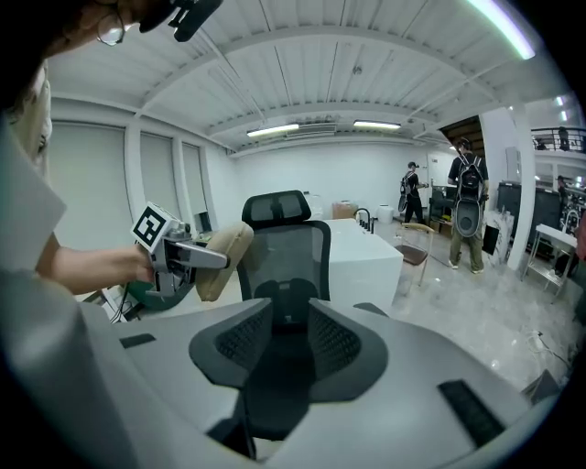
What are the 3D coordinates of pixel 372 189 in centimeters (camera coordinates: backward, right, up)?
(-402.2, 258.4, 143.1)

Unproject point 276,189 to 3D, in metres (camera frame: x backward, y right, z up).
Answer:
(-4.347, -0.525, 1.428)

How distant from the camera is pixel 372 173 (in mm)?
3874

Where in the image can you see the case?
(233, 244)

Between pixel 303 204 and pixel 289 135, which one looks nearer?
pixel 303 204

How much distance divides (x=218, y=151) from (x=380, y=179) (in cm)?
501.5

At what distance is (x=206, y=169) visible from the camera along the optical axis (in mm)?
2927

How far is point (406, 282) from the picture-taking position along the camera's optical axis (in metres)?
1.366

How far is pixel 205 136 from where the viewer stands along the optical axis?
8.403 ft

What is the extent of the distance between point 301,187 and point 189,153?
10.582 ft

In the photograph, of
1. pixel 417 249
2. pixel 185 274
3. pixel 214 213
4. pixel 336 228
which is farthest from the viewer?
pixel 214 213

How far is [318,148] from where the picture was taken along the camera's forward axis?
384.8cm

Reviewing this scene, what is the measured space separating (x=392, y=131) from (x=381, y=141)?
1.560 ft

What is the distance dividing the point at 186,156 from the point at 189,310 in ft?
10.229

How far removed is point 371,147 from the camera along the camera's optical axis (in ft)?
11.895

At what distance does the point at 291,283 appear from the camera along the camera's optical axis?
0.670m

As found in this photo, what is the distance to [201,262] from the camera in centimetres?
20.5

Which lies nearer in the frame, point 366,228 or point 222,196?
point 366,228
